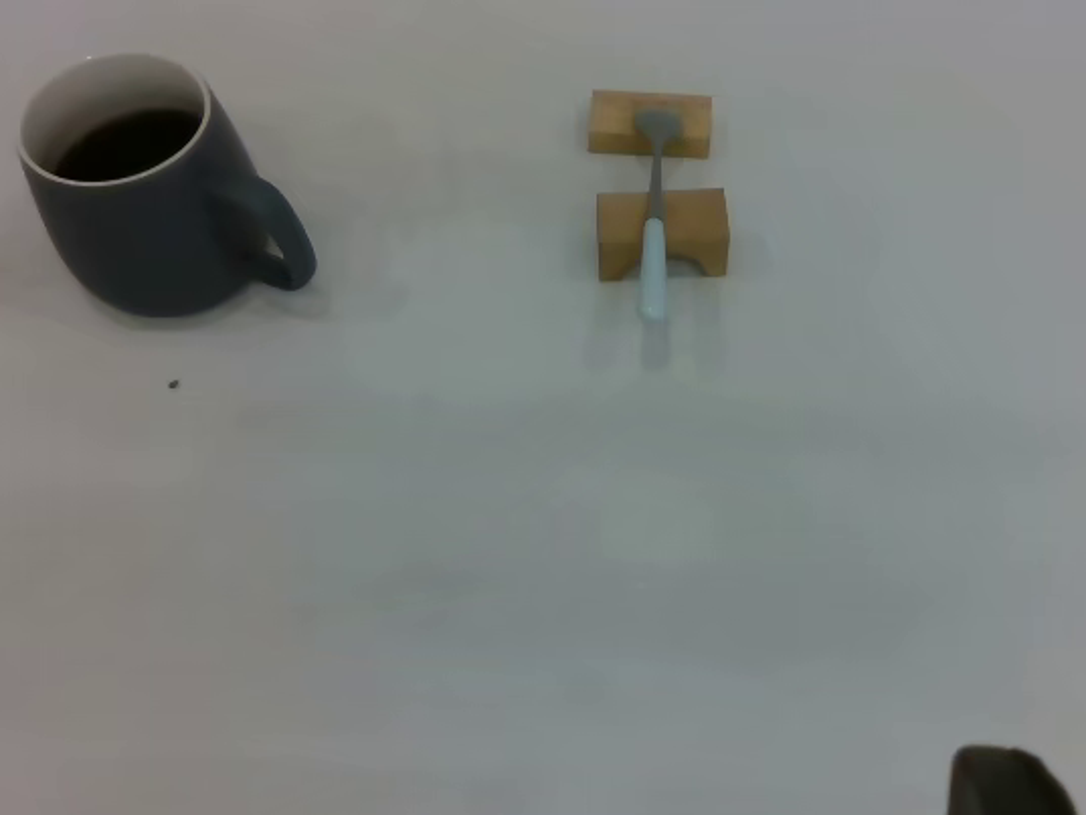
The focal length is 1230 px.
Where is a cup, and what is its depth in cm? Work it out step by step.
Location: (140, 225)
Edges: (63, 261), (240, 140)
Span in pixels = √((240 - 63)² + (261 - 140)²) = 214 px
Real span ≈ 9.5 cm
Distance from the camera = focal length × real span / span in pixels = 1230 × 9.5 / 214 = 54.6 cm
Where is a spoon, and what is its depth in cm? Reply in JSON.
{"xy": [654, 253], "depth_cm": 55.6}
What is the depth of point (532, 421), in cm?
55.0
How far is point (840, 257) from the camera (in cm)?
59.9
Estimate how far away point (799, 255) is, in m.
0.598
